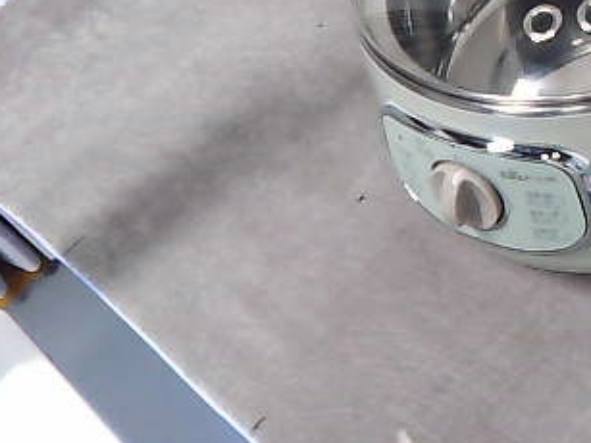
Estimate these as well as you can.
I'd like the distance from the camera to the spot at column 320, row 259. Close to 20.8 inches.
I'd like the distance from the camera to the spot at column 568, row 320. Close to 17.1 inches.
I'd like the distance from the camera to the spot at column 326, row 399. Close to 18.3 inches.
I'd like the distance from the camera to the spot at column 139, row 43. Close to 29.4 inches.
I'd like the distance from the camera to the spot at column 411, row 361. Close to 18.0 inches.
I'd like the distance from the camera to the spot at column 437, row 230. Close to 19.9 inches.
